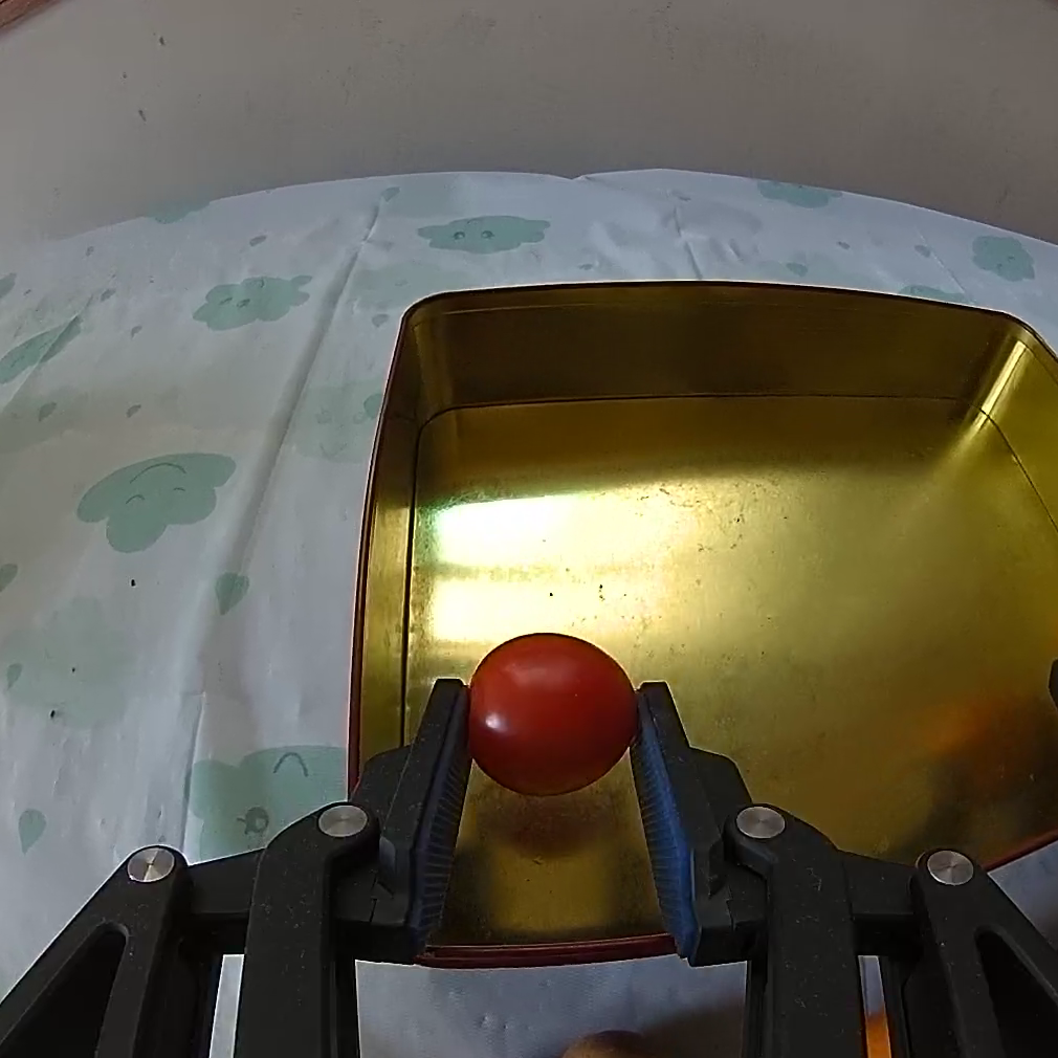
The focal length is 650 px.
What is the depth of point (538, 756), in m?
0.10
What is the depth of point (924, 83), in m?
0.37
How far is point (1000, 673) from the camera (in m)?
0.16
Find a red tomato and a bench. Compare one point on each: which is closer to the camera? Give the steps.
Red tomato: pixel (551, 729), depth ≈ 9.9 cm
Bench: pixel (126, 409), depth ≈ 23.4 cm
Comparison: 9.9 < 23.4
Answer: red tomato
